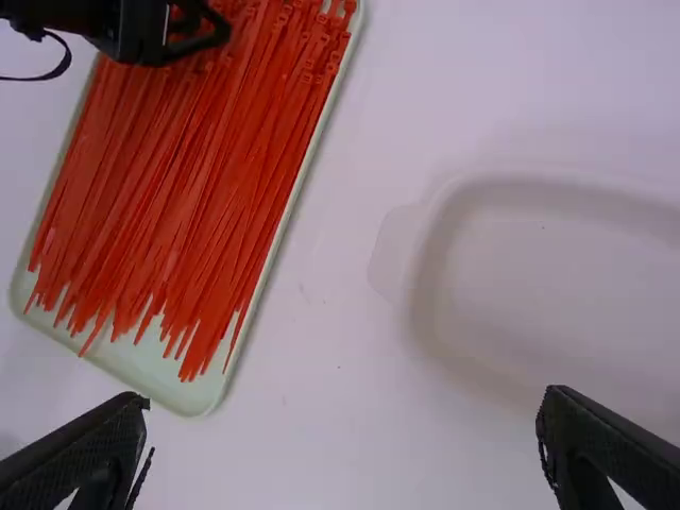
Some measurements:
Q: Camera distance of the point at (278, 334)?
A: 12.8 inches
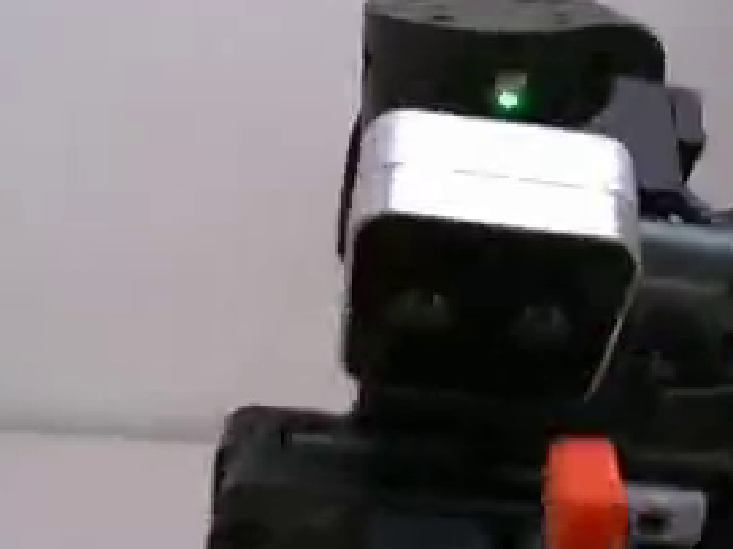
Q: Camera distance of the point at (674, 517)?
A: 7.7 inches
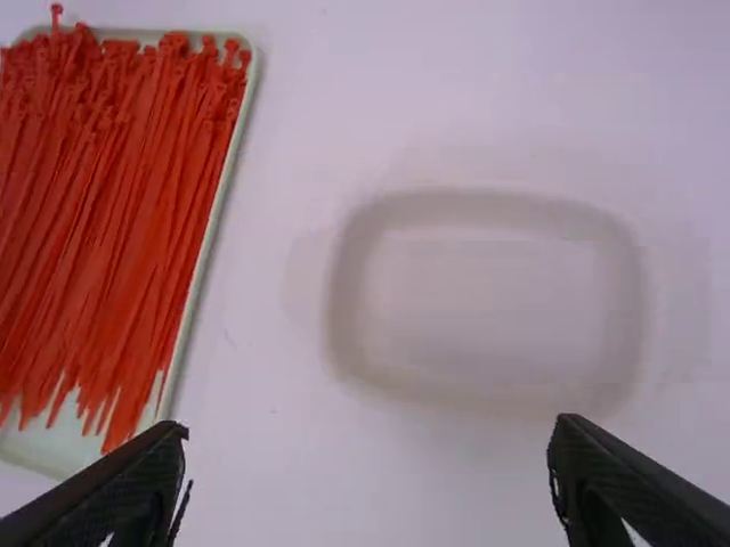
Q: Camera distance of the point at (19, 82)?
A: 16.1 inches
